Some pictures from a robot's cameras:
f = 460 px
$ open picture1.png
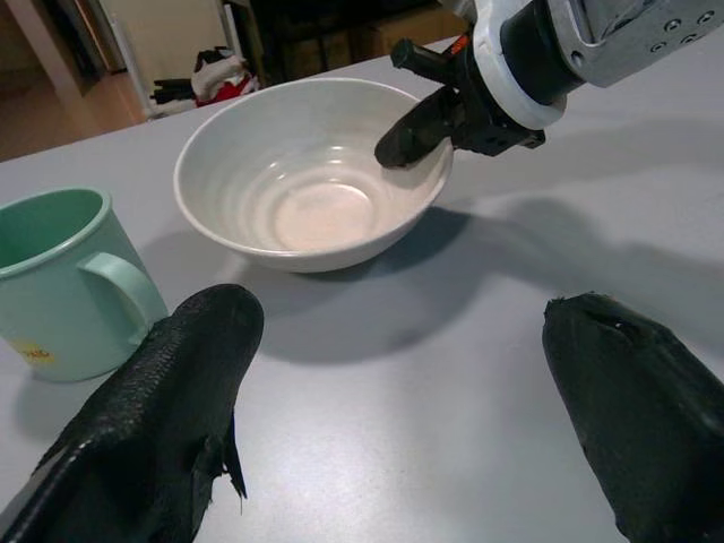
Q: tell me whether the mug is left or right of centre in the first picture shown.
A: left
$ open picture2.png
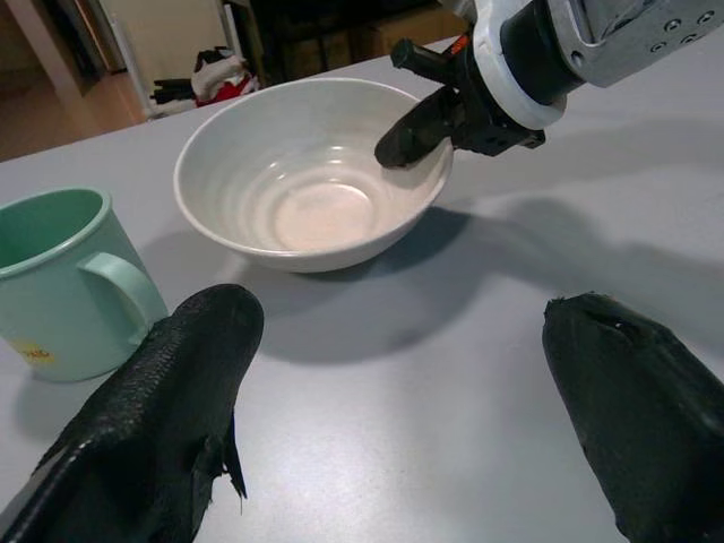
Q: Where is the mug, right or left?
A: left
